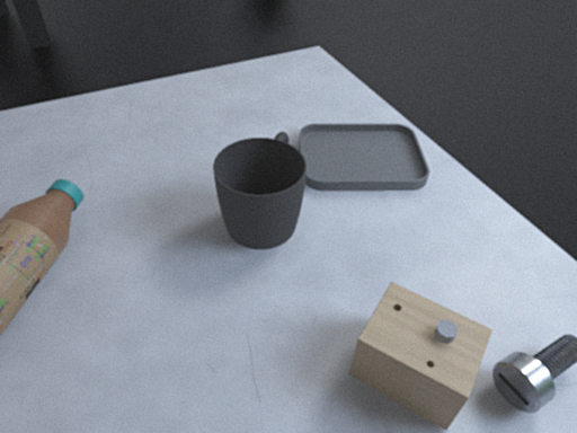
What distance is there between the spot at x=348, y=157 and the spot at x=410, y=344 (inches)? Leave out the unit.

10.6

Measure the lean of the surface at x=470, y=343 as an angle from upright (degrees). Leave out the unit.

90

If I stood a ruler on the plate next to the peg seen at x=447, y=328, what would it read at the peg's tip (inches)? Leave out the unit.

0.3

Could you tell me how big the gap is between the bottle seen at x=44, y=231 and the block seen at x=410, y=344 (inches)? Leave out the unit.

10.1

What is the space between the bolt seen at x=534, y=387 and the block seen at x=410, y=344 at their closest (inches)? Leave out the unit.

0.5

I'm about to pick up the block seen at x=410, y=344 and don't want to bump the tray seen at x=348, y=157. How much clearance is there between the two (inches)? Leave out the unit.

6.2

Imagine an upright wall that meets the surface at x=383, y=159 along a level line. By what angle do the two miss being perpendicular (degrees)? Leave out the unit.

0

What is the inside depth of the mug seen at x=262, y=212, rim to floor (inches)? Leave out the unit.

2.7

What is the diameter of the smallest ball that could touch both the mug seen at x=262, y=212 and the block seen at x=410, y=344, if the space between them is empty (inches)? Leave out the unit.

4.2

